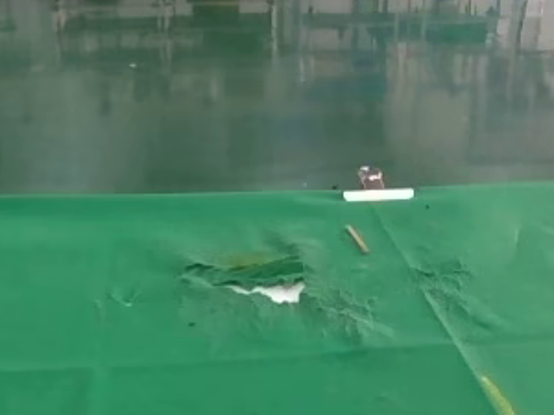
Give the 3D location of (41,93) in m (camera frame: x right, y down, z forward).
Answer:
(-1.057, -0.514, 3.164)

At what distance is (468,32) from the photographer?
13.607 feet

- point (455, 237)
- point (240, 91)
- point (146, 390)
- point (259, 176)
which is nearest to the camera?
point (146, 390)

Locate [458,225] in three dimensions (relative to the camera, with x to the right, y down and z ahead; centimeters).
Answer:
(17.5, 1.7, 71.8)

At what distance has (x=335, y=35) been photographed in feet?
13.221

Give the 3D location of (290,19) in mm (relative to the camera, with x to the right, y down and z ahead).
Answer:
(82, -1142, 4341)

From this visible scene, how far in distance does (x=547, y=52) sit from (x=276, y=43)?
4.600 feet

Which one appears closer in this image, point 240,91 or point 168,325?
point 168,325

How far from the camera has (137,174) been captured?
96.18 inches

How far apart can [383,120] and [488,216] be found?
86.86 inches

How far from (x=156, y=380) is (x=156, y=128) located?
2386 mm

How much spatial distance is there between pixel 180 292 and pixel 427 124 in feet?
7.957

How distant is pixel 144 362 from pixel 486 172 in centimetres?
213.9

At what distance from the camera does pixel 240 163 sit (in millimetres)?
2559

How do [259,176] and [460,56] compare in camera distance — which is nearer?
[259,176]

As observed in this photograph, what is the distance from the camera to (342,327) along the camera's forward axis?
56.5cm

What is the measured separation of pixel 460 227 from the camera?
71.4cm

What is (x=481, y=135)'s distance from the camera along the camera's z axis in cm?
279.9

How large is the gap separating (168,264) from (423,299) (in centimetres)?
22.0

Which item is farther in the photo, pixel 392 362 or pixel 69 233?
pixel 69 233

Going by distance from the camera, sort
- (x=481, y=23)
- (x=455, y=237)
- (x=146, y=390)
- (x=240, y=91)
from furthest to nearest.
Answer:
(x=481, y=23) > (x=240, y=91) > (x=455, y=237) > (x=146, y=390)

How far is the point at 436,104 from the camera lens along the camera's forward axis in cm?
309.0

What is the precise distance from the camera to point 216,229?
2.323ft
